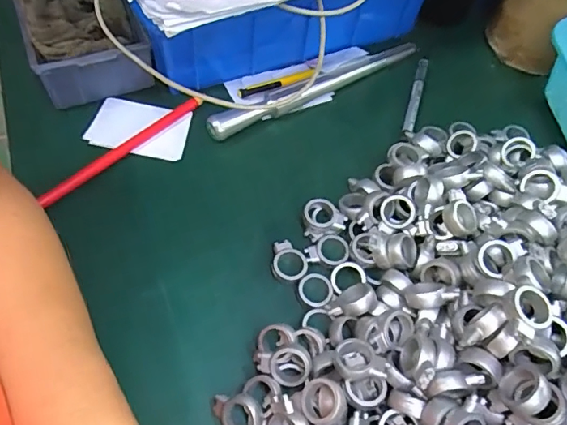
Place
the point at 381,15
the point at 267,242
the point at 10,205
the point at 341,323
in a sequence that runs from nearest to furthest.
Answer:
the point at 10,205 < the point at 341,323 < the point at 267,242 < the point at 381,15

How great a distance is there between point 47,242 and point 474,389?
0.851ft

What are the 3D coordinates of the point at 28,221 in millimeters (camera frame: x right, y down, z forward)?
(-146, 5, 272)

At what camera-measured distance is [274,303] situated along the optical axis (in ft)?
1.149

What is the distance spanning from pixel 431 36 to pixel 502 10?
0.072 metres

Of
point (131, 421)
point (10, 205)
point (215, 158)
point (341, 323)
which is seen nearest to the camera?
point (131, 421)

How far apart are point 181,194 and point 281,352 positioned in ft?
0.513

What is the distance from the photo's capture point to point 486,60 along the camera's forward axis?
1.638ft

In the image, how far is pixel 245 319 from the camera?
13.51 inches

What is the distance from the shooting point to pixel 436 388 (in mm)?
278

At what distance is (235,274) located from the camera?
36.0 centimetres

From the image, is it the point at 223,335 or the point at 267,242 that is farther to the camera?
the point at 267,242

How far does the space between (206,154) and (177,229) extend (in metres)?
0.077

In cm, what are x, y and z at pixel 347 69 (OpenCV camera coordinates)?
(6.2, -13.8, 45.8)

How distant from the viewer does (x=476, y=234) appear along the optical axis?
0.338 meters

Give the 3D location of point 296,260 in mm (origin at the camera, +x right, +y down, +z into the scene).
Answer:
(10, 37, 361)

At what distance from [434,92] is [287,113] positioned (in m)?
0.149

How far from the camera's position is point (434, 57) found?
1.607 feet

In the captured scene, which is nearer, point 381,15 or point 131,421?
point 131,421

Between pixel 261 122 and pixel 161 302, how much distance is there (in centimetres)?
18.6

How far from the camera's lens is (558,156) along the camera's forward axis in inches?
14.67

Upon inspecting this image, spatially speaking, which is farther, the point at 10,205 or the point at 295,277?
the point at 295,277

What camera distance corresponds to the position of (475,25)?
531 mm
